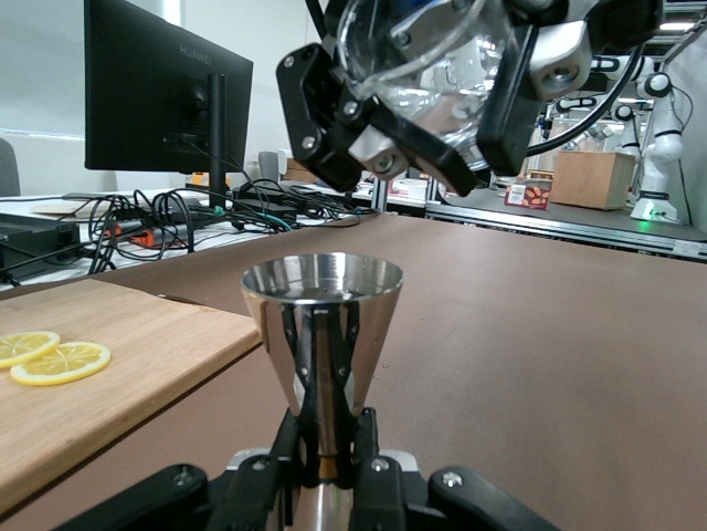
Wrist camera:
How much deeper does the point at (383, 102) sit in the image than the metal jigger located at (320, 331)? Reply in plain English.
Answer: Roughly 4.2 inches farther from the camera.
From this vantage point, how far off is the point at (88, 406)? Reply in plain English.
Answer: 10.5 inches.
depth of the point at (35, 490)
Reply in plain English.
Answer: Around 8.7 inches.
